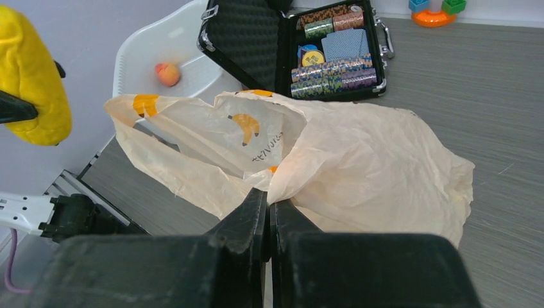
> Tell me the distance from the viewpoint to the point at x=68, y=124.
24.0cm
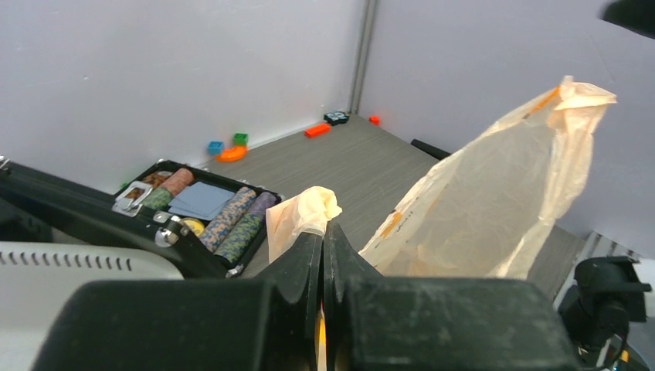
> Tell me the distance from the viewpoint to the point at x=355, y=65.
102.1cm
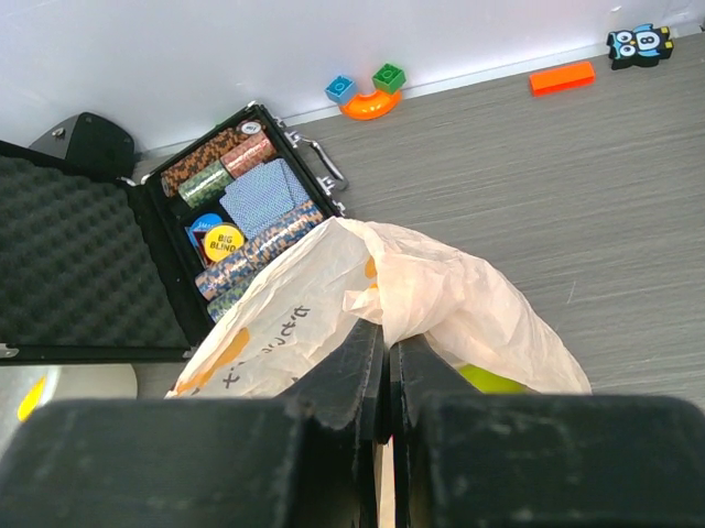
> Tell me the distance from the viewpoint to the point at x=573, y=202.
52.1cm
